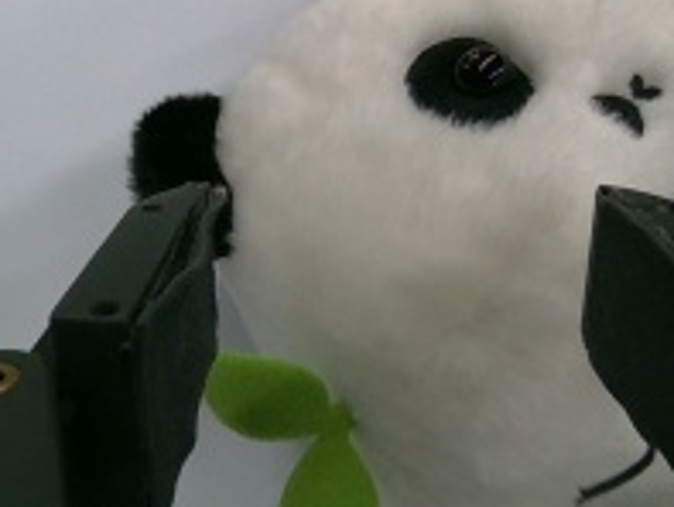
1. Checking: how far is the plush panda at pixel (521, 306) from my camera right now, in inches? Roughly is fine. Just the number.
5
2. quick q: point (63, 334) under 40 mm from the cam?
No.
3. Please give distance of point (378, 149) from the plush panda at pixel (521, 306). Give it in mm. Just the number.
38
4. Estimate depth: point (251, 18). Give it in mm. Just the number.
281
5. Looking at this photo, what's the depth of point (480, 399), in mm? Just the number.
134
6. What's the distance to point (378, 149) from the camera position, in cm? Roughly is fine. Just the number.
14
